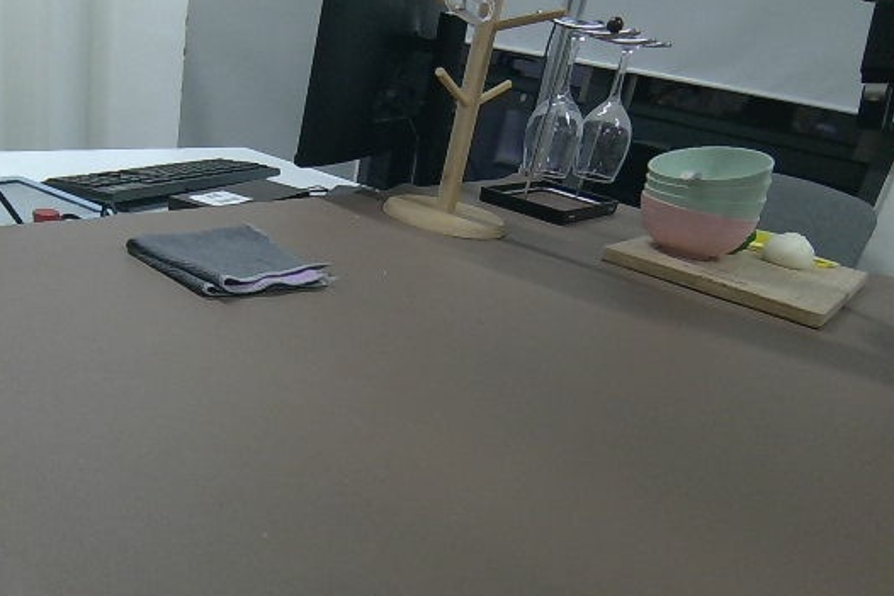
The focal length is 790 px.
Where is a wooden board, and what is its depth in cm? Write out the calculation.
Pixel: (806, 296)
Edges: (606, 260), (847, 300)
Span in pixels = sqrt((847 - 606)**2 + (300 - 260)**2) = 244 px
Physical span ~ 25.9 cm
Distance = focal length * physical span / span in pixels = 790 * 25.9 / 244 = 83.9 cm
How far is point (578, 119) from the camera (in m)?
1.12
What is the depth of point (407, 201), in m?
0.95
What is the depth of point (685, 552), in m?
0.37
